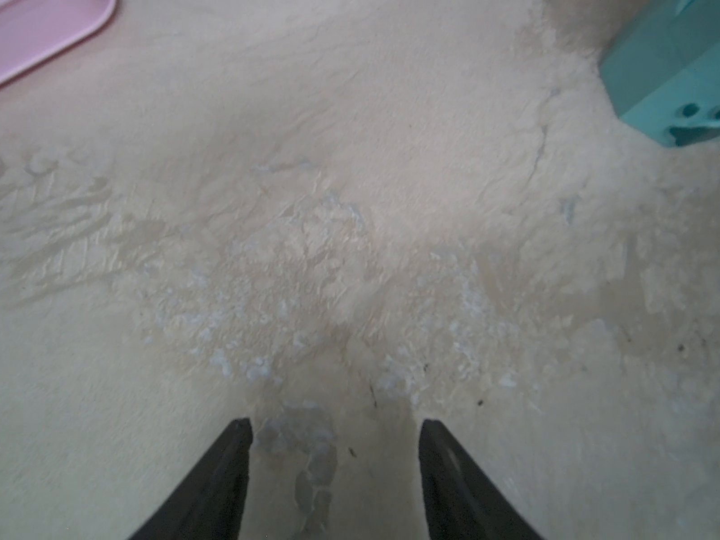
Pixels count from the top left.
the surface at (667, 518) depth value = 0.11 m
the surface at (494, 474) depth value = 0.11 m
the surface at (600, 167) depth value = 0.14 m
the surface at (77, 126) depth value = 0.12 m
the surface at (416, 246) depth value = 0.12 m
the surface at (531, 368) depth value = 0.12 m
